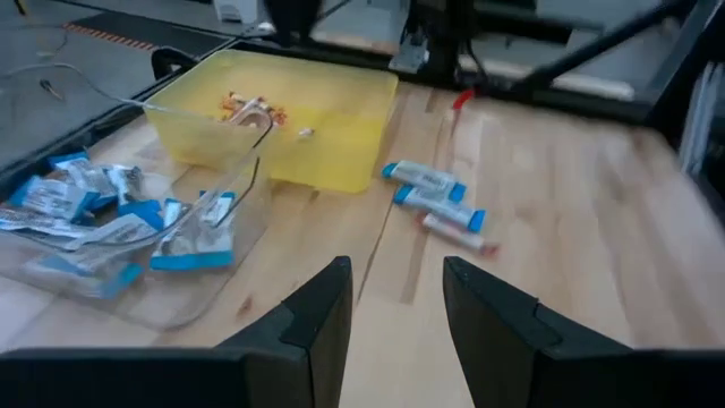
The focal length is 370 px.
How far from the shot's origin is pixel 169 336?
26.8 centimetres

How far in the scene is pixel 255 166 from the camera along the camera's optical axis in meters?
0.287

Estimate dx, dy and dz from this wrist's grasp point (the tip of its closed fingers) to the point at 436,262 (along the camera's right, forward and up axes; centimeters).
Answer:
(5.6, 23.2, -3.2)

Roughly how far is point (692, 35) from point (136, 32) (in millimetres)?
3612

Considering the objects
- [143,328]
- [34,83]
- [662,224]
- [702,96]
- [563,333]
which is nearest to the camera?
[563,333]

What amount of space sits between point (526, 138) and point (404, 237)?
28.0 centimetres

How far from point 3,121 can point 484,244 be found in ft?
8.536

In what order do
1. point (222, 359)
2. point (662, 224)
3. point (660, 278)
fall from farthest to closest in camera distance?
1. point (662, 224)
2. point (660, 278)
3. point (222, 359)

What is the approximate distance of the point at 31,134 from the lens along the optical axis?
6.113 feet

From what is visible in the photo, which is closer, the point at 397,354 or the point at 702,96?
the point at 397,354

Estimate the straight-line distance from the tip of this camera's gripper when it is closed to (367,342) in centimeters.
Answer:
18.7

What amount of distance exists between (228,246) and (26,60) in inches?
126.49

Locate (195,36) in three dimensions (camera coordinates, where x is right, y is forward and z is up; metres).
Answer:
(-1.409, 3.011, 1.410)

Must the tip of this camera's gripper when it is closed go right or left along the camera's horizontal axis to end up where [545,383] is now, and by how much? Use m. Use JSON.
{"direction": "right", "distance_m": 0.018}

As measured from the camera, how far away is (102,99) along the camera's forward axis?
216.9 cm

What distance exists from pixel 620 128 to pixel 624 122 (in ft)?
0.073

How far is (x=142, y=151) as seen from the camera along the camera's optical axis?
16.91 inches

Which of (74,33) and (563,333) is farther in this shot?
(74,33)

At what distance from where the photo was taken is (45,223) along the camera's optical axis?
12.24 inches

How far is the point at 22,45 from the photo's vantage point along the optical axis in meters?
2.610

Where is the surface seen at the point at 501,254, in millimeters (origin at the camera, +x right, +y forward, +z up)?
(131, 355, -46)

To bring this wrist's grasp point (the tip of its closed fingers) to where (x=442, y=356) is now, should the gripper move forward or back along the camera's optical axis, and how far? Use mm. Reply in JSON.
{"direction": "forward", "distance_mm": 164}

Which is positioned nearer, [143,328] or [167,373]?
[167,373]

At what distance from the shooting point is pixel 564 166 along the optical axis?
1.567 ft

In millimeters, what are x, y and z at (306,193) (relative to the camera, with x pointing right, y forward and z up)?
(-64, 398, 15)

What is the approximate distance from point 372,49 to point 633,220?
1.690ft

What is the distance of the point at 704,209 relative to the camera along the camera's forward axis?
432 millimetres
